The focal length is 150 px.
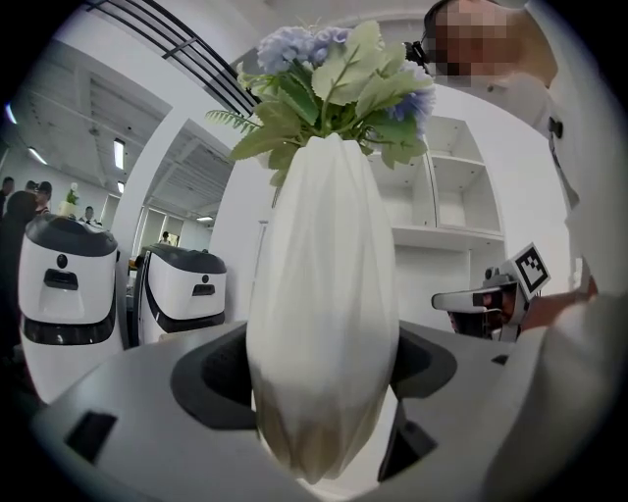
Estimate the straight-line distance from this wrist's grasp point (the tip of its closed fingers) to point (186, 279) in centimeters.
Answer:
43.4

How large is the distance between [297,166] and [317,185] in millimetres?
21

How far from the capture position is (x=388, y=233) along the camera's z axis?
8.3cm

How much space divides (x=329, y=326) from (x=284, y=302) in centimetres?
2.6

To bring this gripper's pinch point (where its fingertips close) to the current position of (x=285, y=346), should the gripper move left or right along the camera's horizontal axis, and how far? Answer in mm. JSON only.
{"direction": "left", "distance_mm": 25}

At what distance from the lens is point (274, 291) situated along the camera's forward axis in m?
0.073

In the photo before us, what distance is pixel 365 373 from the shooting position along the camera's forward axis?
69 mm

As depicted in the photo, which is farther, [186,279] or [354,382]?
[186,279]

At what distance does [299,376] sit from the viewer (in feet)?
0.218

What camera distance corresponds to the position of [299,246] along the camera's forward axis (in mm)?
78

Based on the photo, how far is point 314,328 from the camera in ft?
0.234

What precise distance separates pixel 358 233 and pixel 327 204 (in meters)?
0.025

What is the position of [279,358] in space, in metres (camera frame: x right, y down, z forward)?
(-0.020, 0.058, 0.068)

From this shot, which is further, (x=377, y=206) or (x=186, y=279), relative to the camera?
(x=186, y=279)

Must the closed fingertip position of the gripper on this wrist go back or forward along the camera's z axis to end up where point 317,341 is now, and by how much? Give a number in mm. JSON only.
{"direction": "back", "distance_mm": 40}

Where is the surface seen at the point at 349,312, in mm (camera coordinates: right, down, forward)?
(17, 32, 72)

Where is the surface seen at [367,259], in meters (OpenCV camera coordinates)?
(0.027, 0.005, 0.077)

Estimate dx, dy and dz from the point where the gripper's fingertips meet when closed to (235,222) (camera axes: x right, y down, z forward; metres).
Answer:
(-0.359, -0.177, 0.481)

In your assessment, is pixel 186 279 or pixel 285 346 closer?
pixel 285 346

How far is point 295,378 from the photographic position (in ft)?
0.217

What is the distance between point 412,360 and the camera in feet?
0.203

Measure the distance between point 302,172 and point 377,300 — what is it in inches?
3.45

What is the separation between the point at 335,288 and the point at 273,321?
0.036 metres

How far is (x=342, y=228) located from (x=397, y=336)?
73 mm

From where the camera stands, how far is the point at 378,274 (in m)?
0.077
